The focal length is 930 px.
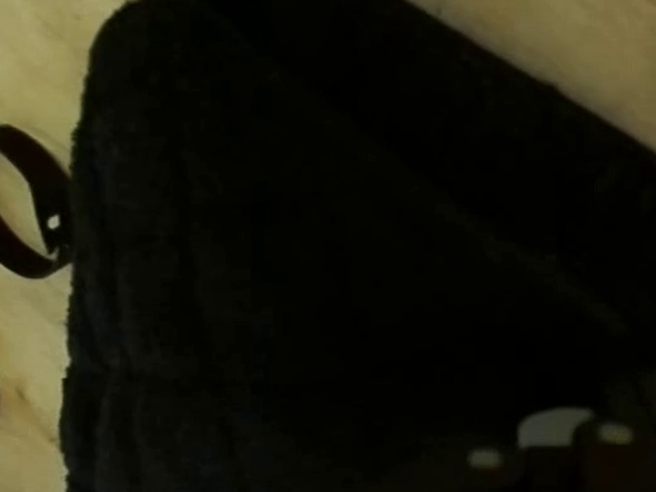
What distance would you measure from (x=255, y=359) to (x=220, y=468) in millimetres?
24

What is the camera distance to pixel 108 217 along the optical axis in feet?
0.704

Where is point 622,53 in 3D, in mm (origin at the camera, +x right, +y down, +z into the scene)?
(60, -39, 186)

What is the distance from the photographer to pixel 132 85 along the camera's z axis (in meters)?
0.214

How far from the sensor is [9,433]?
465 mm

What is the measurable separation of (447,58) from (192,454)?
0.329 feet

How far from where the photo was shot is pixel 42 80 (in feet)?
1.021

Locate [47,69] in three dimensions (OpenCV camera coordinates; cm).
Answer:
(-8.6, -5.5, 30.6)

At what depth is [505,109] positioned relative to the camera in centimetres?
19.2

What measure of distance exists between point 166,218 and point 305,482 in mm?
65

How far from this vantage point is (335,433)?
190 millimetres

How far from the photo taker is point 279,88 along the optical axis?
205mm

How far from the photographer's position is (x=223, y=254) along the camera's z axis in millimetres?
203

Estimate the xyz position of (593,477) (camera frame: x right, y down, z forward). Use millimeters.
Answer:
(32, 28, 110)

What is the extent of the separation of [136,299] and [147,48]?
0.056 m

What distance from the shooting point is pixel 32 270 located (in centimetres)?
35.5
